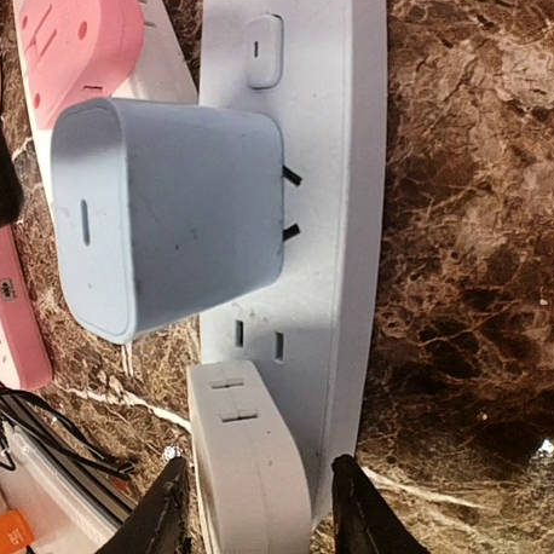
The horizontal offset in the image from the tool tip to the pink adapter at column 81, row 28 is 5.3 cm left.
Aiming the end effector at the pink adapter at column 81, row 28 requires, in the camera image, a move up.
Along where the gripper points, the separation between its tips and the pink adapter at column 81, row 28 is 5.8 cm.
